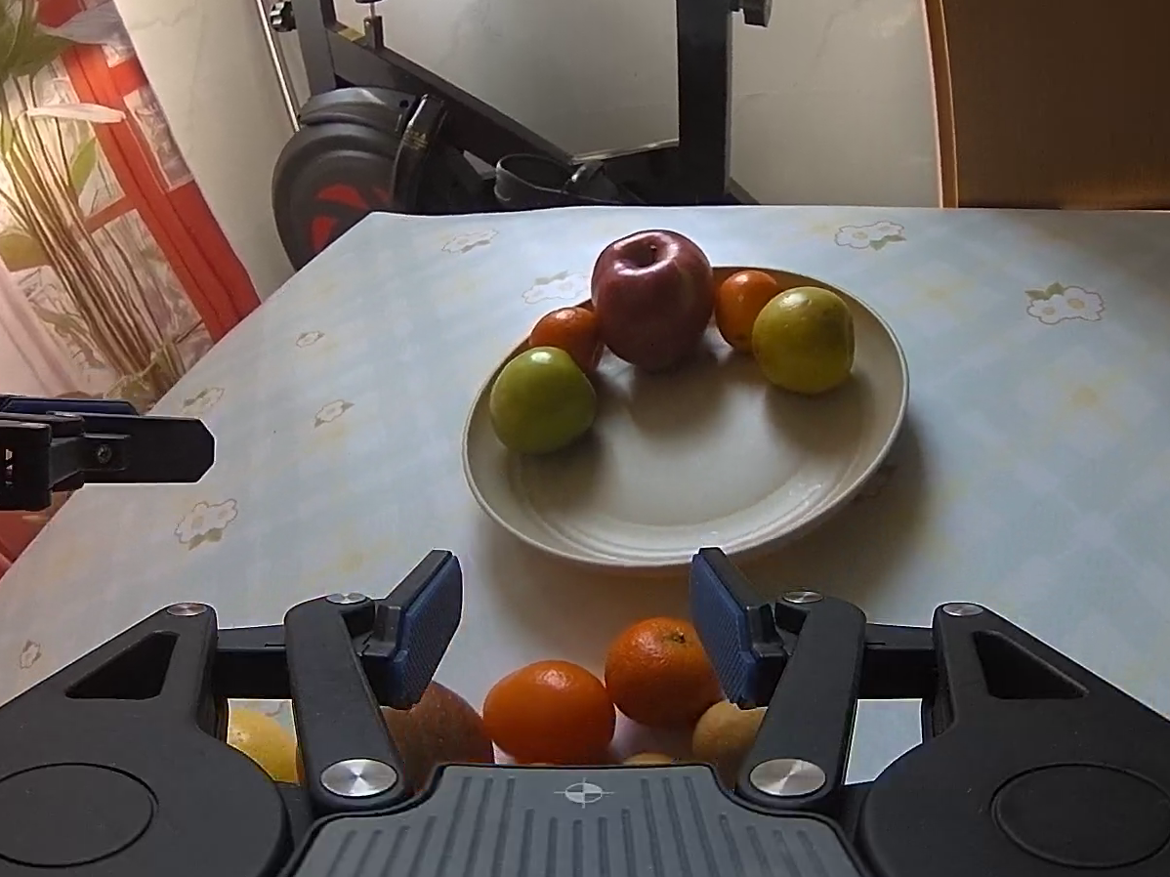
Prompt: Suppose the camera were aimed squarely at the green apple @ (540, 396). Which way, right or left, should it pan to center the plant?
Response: left

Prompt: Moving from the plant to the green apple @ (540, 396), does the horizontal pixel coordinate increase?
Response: yes

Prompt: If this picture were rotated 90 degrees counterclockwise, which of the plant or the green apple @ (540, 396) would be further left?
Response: the plant

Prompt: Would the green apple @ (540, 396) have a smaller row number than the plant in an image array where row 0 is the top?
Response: no

